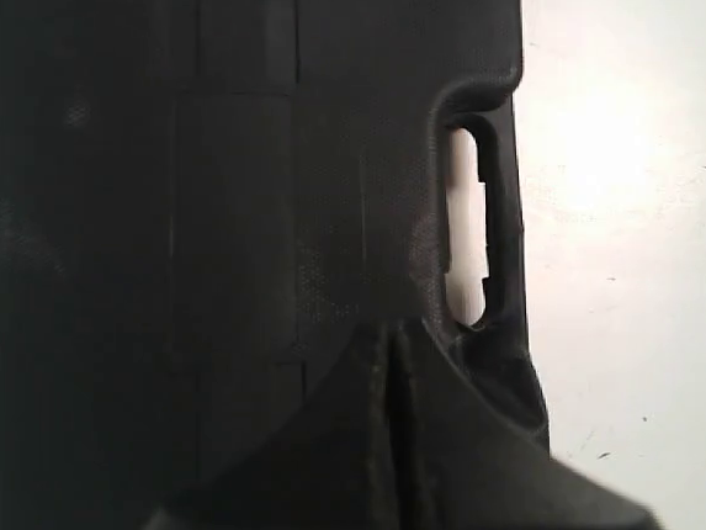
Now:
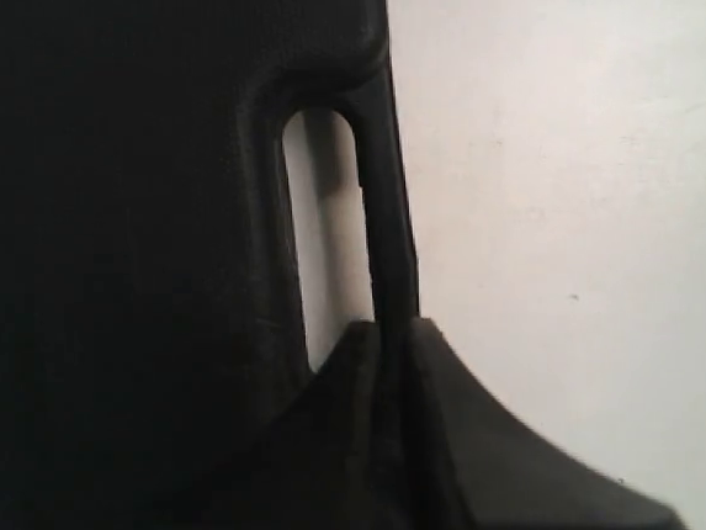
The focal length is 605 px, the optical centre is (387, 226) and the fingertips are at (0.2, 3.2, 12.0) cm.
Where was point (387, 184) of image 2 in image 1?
[508, 178]
